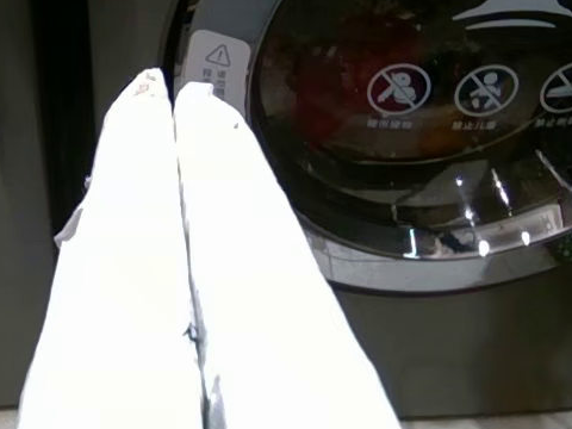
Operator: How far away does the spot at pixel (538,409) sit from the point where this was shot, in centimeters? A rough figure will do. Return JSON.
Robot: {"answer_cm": 118}
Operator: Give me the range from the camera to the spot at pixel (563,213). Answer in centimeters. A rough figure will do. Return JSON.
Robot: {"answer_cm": 88}
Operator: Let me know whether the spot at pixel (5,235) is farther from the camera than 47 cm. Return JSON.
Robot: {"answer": true}
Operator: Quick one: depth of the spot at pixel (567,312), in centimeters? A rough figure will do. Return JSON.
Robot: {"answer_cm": 101}
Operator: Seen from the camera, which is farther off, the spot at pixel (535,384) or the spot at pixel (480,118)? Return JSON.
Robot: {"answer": "spot at pixel (535,384)"}
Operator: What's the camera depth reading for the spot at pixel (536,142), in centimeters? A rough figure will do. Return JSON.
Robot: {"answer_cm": 81}
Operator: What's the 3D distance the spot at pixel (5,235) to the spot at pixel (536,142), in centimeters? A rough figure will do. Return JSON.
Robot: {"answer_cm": 54}
